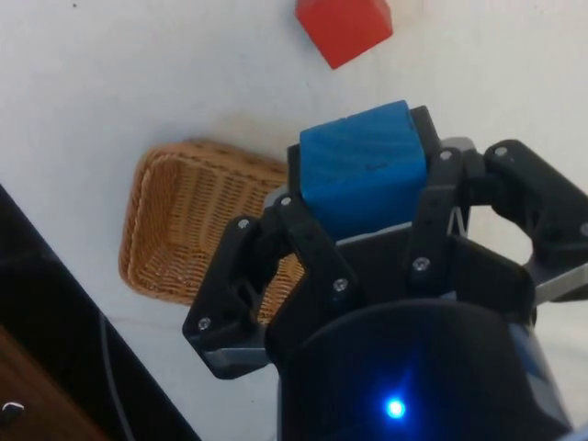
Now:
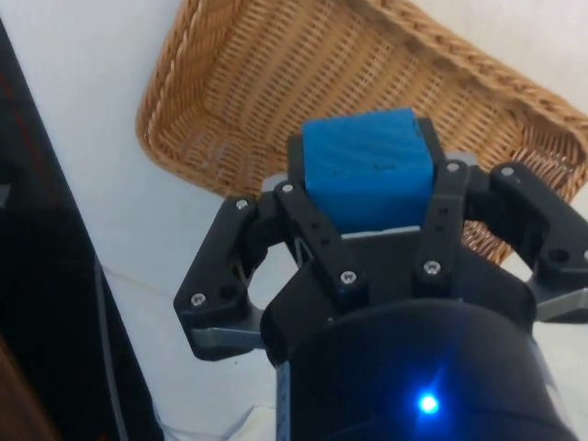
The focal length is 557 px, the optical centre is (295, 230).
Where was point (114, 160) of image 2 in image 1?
[119, 278]
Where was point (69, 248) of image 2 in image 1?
hidden
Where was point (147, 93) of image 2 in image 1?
[121, 255]
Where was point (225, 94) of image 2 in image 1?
[183, 230]
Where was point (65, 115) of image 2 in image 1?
[77, 256]
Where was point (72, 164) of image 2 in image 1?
[90, 286]
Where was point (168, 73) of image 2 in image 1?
[132, 242]
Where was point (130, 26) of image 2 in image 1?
[106, 197]
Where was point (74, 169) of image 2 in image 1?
[93, 288]
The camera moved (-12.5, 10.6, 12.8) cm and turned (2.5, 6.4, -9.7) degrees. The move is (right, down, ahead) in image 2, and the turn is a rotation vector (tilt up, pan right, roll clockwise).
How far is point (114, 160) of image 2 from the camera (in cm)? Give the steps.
In image 1: (119, 278)
Lens distortion: small
Without the rotation = (119, 278) rotated by (-2.5, -6.4, 9.7) degrees = (39, 268)
Parallax in y = 268 - 160 = 108 px
Pixels from centre = 268 - 230 = 38 px
Depth = (focal length × move down - pixels from centre × move ahead) / parallax = (557 × 10.6 - 38 × 12.8) / 108 = (5904.2 - 486.4) / 108 = 5417.8 / 108 = 50.2 cm
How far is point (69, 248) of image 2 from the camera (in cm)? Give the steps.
In image 1: hidden, so can't triangulate
Depth ≈ 158.6 cm
